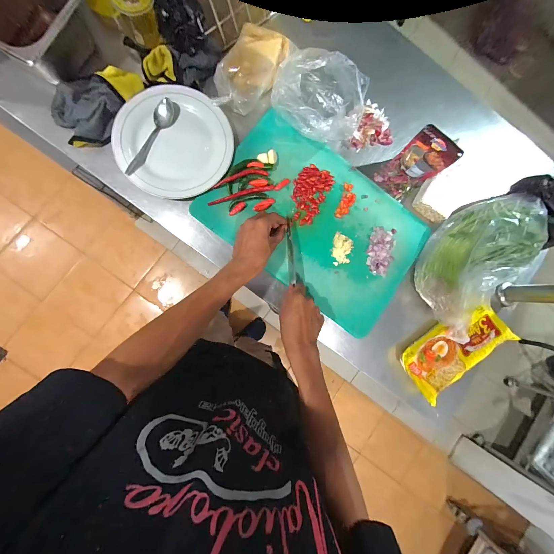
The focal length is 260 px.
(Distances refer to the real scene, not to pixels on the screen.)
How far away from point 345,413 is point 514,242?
1.148 metres

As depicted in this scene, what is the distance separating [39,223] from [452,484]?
2562mm

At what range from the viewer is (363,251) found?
21.57 inches

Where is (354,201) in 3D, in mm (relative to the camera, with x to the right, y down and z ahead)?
(167, -162, 549)

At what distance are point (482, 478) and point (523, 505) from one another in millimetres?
162

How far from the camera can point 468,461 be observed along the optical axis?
1.354 metres

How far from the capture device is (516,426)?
4.763 feet

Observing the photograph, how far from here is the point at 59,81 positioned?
47.7 cm

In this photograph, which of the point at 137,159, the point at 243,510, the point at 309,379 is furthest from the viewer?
the point at 137,159

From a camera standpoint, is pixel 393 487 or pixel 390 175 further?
pixel 393 487

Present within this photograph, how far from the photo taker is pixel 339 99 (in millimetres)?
561

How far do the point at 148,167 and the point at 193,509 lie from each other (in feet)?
1.749

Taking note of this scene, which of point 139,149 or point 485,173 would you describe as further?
point 485,173

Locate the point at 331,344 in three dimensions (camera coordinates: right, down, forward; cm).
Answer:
(26.2, 32.7, 124.2)

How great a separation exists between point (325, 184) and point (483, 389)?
1735 mm

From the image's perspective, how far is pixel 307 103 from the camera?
569mm

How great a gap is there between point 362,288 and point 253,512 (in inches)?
16.50

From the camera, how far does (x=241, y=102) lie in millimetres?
506

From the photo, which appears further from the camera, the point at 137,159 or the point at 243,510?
the point at 137,159

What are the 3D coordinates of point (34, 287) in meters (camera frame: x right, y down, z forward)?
(-1.216, 0.051, 1.286)

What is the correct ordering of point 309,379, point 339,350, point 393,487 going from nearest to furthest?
1. point 309,379
2. point 339,350
3. point 393,487

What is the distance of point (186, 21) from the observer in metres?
0.451

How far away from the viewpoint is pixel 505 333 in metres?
0.531
